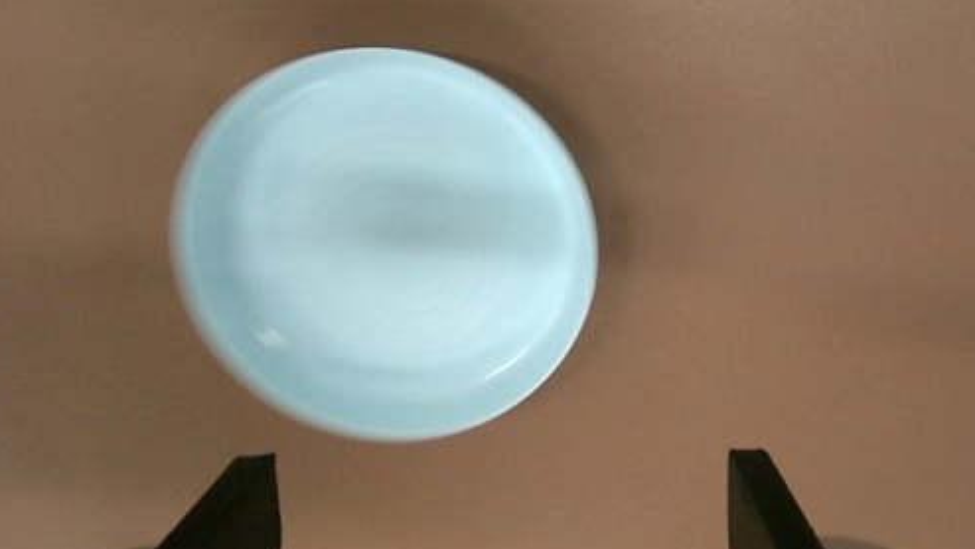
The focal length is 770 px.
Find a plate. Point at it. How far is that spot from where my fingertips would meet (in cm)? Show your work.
Where the fingertips would meet: pixel (503, 465), depth ≈ 16.4 cm
Plate: pixel (383, 228), depth ≈ 34.2 cm
Forward = object depth - fingertip depth = 34.2 - 16.4 = 17.8 cm
Right of the fingertips ≈ -6.5 cm
Down from the fingertips ≈ -4.1 cm
Total distance = √(forward² + right² + down²) = √(17.8² + (-6.5)² + (-4.1)²) = 19.4 cm
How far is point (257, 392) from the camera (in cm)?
35.4
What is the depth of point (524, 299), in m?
0.348
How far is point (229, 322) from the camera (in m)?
0.350
